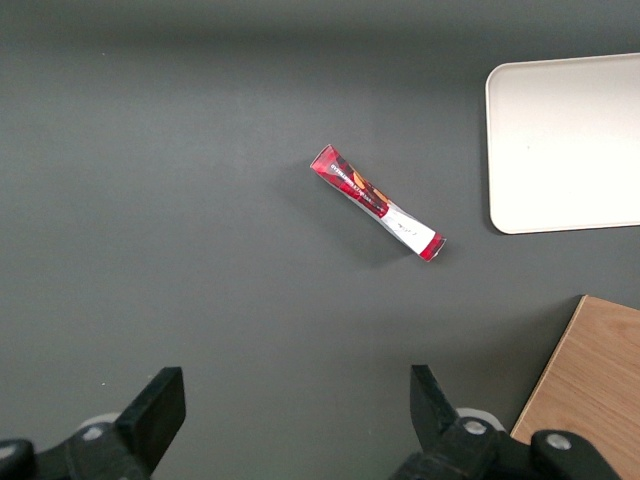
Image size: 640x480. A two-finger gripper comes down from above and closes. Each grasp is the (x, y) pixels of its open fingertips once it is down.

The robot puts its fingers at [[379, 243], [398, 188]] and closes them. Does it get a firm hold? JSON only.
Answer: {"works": true}

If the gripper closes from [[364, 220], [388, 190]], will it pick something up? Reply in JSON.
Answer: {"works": true}

